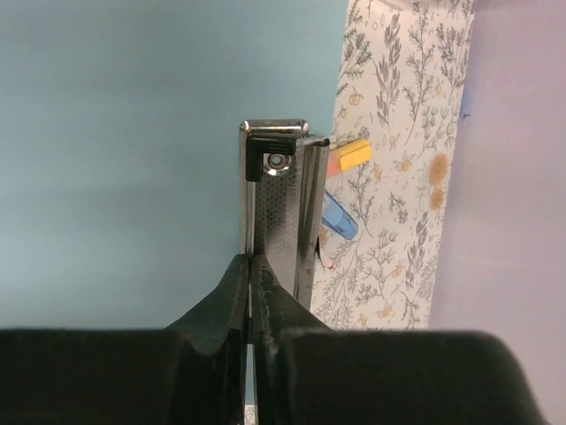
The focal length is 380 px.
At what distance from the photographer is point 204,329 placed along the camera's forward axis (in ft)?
0.250

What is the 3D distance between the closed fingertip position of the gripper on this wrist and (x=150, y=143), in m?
0.162

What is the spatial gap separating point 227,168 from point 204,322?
23.8 cm

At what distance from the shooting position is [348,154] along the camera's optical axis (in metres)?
0.375

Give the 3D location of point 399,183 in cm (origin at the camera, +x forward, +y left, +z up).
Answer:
(45.7, -13.4, 3.3)

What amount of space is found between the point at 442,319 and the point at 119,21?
55.7 centimetres

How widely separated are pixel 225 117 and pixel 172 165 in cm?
5.6

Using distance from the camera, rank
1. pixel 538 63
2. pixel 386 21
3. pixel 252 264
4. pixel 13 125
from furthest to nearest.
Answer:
pixel 538 63 → pixel 386 21 → pixel 13 125 → pixel 252 264

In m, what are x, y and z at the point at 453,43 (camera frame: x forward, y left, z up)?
(0.446, -0.190, 0.190)

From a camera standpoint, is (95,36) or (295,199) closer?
(295,199)

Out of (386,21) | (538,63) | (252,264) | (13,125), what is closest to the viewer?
(252,264)

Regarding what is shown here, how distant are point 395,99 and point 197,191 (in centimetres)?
24.1

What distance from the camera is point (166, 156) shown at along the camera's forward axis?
0.279 meters

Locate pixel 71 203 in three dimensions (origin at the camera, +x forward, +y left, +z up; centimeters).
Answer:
(24.3, 14.1, 0.6)

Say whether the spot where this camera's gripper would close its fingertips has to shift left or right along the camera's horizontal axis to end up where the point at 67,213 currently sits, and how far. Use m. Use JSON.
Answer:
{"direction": "left", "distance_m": 0.131}

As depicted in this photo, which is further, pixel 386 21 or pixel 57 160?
pixel 386 21

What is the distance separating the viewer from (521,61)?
0.434 meters

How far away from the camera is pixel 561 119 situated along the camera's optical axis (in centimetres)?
41.6

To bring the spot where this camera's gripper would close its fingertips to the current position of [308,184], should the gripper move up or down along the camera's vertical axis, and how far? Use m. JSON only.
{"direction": "up", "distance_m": 0.030}

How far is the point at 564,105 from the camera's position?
412mm

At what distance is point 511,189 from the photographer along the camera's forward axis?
0.468 m

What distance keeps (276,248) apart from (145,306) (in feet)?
0.663

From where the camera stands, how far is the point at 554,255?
1.460ft

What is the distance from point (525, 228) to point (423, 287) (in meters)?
0.149

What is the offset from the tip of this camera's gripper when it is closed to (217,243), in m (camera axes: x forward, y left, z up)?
(0.177, 0.043, -0.006)

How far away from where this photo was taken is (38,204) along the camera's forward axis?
0.754ft

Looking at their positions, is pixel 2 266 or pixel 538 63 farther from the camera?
pixel 538 63
